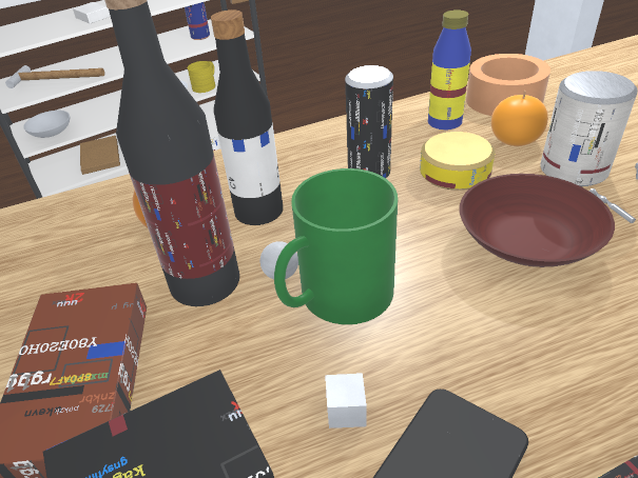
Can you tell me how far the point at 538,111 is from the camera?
0.686m

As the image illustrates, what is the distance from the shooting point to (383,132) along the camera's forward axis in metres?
0.637

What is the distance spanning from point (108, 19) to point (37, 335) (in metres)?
1.367

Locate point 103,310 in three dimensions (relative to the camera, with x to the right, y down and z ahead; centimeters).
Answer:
(-20.1, 6.7, 49.3)

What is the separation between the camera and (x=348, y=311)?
0.500m

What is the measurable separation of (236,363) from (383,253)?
0.539 ft

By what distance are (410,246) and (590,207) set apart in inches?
7.23

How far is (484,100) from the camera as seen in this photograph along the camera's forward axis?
78.4 centimetres

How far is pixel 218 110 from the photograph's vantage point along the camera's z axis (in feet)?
1.809

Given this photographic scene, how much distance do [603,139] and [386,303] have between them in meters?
0.305

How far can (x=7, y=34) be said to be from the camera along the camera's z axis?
1.542m

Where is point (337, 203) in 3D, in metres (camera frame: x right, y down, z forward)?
(0.018, -0.034, 0.530)

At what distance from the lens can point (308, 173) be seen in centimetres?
71.2

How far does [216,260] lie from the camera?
1.687ft

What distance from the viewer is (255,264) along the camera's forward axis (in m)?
0.584

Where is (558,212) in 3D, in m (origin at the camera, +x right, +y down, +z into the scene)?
(0.254, -0.028, 0.603)
